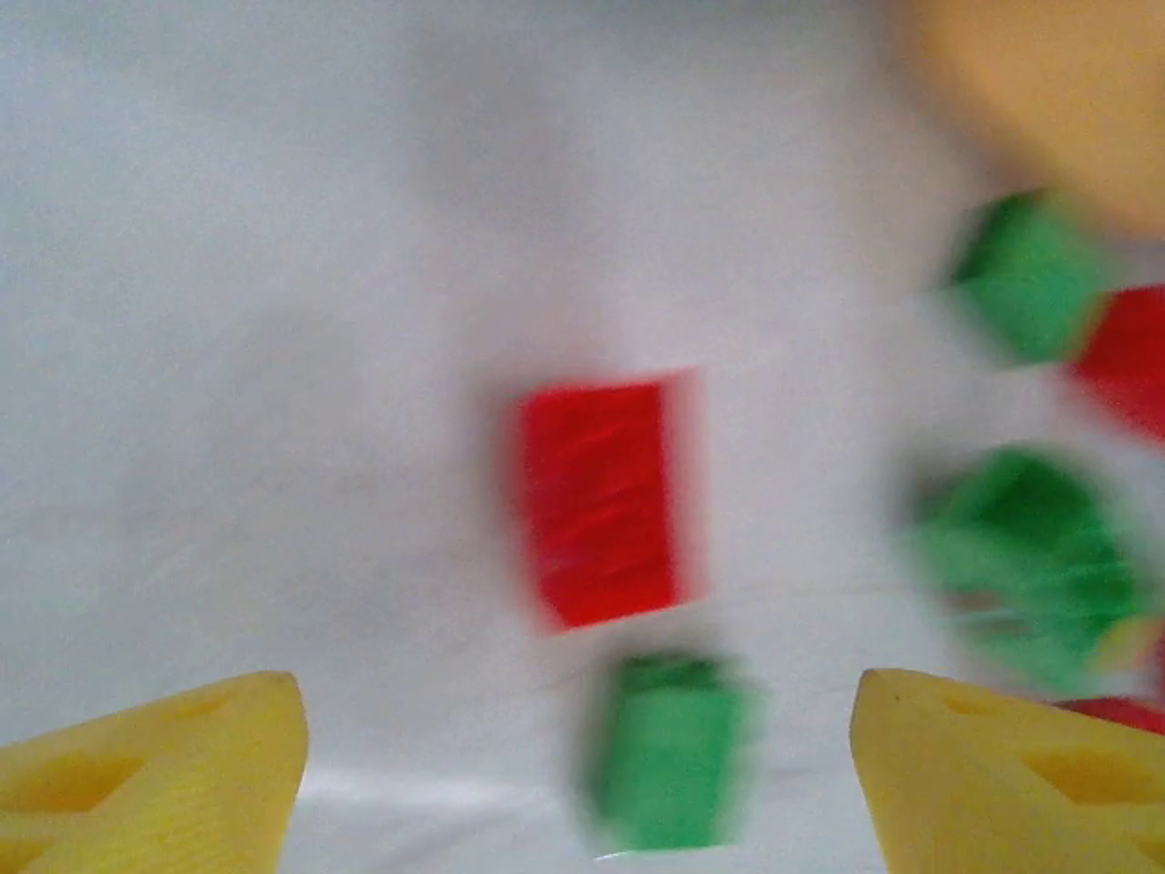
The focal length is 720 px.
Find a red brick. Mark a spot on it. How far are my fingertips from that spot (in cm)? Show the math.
Where the fingertips would meet: at (578, 709), depth ≈ 9.3 cm
Red brick: at (601, 501), depth ≈ 14.2 cm
Forward = object depth - fingertip depth = 14.2 - 9.3 = 4.9 cm
Right of the fingertips ≈ 0.5 cm
Down from the fingertips ≈ -2.3 cm
Distance = sqrt(forward^2 + right^2 + down^2) = sqrt(4.9^2 + 0.5^2 + (-2.3)^2) = 5.4 cm
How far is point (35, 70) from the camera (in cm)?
11.8
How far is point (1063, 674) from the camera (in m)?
0.185
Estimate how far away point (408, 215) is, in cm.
14.3
